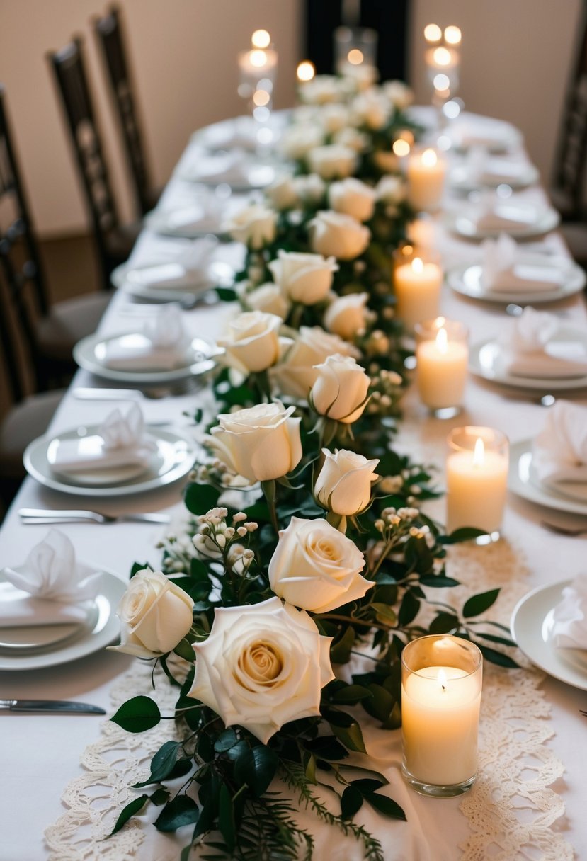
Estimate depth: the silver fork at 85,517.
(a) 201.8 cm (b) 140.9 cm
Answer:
(a) 201.8 cm
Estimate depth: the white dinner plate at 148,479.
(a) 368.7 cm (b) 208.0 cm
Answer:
(b) 208.0 cm
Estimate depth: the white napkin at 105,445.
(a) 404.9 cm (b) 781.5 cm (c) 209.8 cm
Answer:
(c) 209.8 cm
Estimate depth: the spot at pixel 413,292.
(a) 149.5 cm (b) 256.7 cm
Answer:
(b) 256.7 cm
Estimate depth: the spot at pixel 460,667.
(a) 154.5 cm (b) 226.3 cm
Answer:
(a) 154.5 cm
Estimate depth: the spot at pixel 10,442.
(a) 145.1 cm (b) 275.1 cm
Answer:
(b) 275.1 cm
